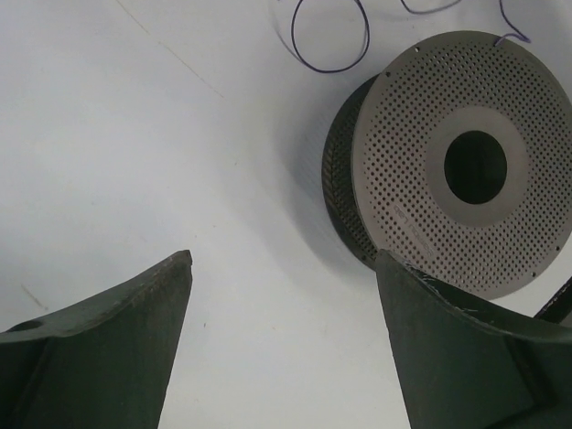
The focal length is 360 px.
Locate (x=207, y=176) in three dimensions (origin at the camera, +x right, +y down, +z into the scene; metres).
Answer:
(-0.061, -0.031, 0.278)

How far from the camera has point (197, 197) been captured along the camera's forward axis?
0.276 meters

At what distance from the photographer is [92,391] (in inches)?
2.93

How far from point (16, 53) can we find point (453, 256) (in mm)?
341

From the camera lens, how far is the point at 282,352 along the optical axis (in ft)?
0.960

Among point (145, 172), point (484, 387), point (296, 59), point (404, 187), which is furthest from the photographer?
point (296, 59)

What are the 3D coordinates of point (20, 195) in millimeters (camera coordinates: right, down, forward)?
(-187, -14, 249)

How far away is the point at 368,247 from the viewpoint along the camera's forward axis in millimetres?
282

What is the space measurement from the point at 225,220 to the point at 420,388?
20.4 centimetres

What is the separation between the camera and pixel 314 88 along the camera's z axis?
297mm

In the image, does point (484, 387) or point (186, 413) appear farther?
point (186, 413)

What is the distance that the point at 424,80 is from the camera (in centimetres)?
24.6

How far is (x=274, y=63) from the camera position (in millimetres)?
289

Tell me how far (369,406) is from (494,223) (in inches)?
7.40

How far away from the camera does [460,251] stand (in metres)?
0.254

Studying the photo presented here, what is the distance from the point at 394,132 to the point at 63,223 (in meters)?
0.244

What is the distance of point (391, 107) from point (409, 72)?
0.028m

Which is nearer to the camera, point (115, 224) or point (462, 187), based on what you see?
point (115, 224)

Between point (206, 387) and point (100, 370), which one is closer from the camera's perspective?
point (100, 370)

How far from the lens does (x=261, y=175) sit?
288 millimetres

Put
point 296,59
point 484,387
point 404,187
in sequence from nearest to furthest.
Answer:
1. point 484,387
2. point 404,187
3. point 296,59

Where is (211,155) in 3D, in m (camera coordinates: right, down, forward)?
(-0.058, -0.046, 0.279)

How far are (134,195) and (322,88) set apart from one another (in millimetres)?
174
